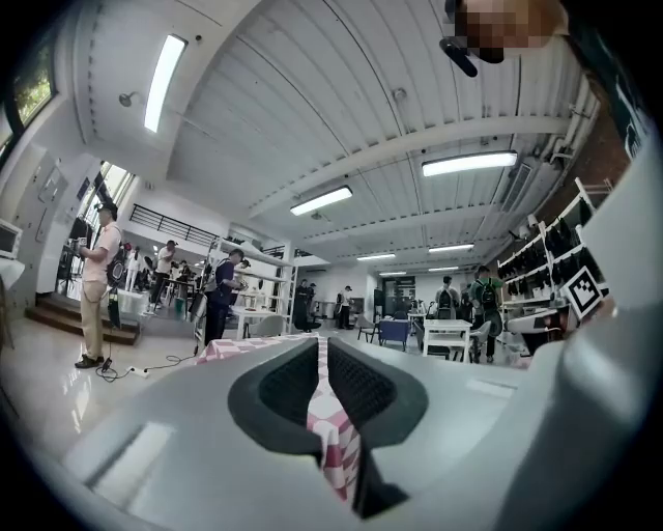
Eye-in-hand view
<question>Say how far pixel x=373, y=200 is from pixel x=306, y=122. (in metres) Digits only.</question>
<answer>1.81</answer>
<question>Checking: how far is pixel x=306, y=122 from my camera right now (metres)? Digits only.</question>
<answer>1.46</answer>
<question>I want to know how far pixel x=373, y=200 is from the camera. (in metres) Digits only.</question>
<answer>2.79</answer>
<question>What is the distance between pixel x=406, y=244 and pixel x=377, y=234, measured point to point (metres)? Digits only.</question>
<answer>1.18</answer>
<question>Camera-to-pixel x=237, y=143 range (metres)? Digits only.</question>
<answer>1.69</answer>
